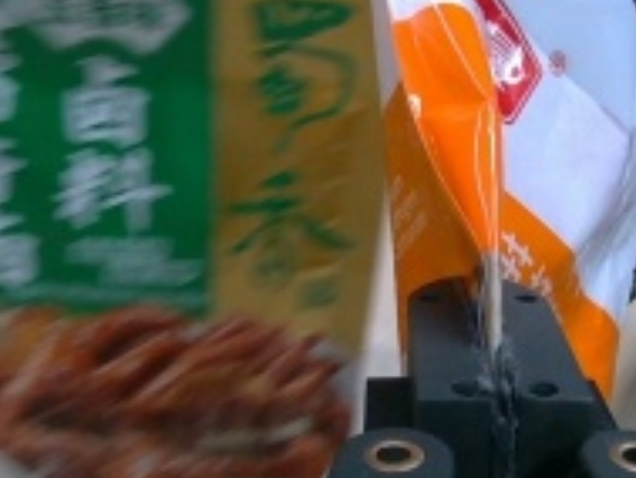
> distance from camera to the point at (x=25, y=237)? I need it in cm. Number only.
23.6
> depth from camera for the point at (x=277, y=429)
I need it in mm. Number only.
292
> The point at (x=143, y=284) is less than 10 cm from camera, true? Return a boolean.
False
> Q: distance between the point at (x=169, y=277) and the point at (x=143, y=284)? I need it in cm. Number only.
0.9
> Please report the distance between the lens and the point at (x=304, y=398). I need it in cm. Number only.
28.7
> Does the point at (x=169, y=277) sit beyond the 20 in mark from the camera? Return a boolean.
False
